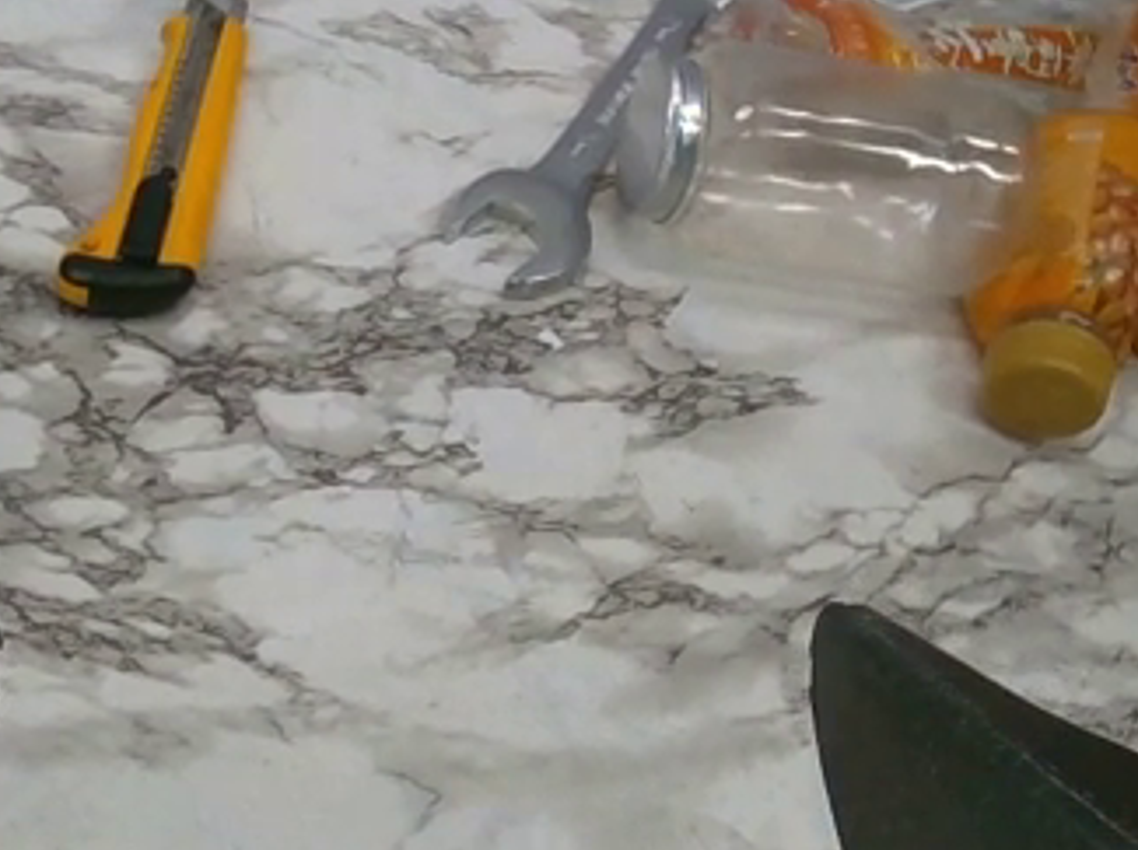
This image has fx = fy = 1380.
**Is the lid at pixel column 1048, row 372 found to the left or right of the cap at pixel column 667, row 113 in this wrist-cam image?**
right

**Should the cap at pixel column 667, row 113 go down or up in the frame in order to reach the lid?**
down

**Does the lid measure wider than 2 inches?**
No.

